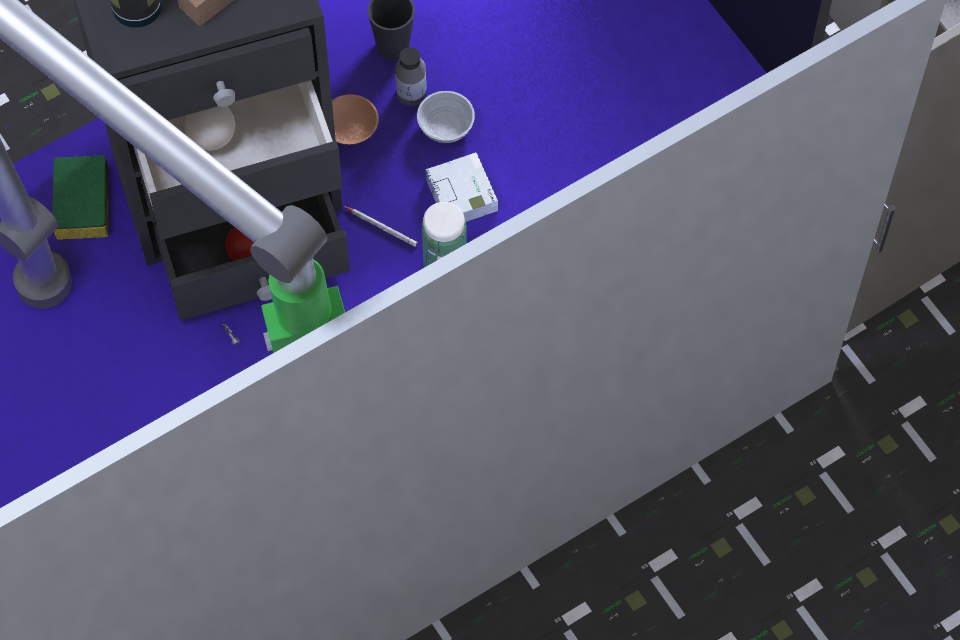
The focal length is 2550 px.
Question: Where along the depth axis is the box near (x=463, y=186), counting from the camera in feet? Round it. Say it as you would aloud.
Answer: Twelve feet.

Question: What's the spatial distance between the jar near (x=442, y=231) and the point at (x=161, y=147) in feet? Round it. Say it as you would aloud.
Answer: Two feet.

Question: Depth estimate for the jar near (x=442, y=231), please. [feet] Round it. Say it as you would aloud.
Answer: Eleven feet.

Question: For this image, determine the depth of the point at (x=330, y=31). [feet] Round it. Say it as you would aloud.
Answer: Twelve feet.

Question: The pen near (x=382, y=226) — depth in feet? Round it. Say it as you would aloud.
Answer: Twelve feet.

Question: What is the depth value of the point at (x=161, y=147) in feet? Round it. Say it as you would aloud.
Answer: Nine feet.

